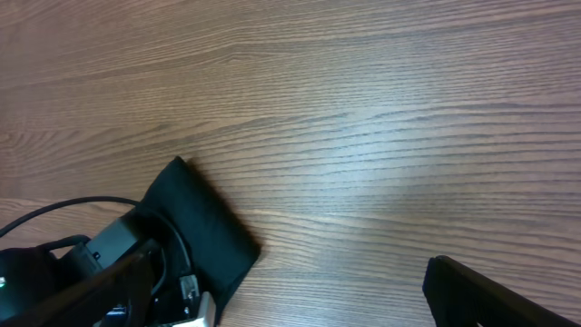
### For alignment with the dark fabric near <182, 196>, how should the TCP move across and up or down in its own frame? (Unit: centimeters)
The sideways and vertical offset from the gripper's axis to the dark fabric near <182, 196> is 13.9 cm left and 13.0 cm down.

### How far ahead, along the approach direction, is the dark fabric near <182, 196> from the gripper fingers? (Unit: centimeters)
Roughly 26.0 cm.

